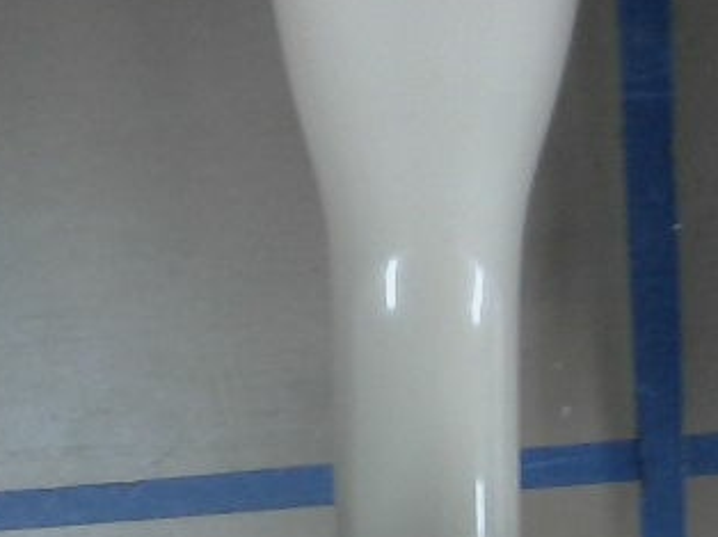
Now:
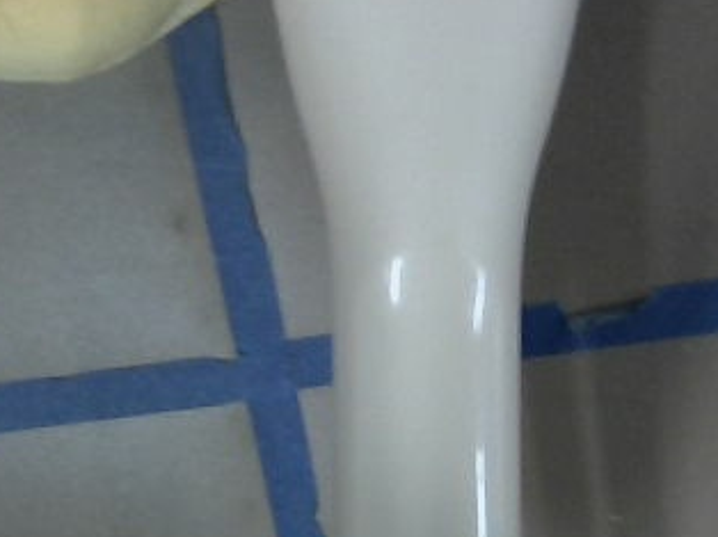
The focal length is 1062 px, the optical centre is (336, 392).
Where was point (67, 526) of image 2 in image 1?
out of view
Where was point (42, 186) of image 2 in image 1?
out of view
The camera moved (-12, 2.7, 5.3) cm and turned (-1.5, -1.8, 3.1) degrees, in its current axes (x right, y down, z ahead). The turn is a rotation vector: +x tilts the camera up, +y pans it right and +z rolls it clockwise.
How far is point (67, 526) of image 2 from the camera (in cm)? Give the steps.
Same point in image 1: out of view, so can't triangulate
Depth: about 21.1 cm
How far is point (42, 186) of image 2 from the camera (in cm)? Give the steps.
Same point in image 1: out of view, so can't triangulate
Depth: about 18.5 cm
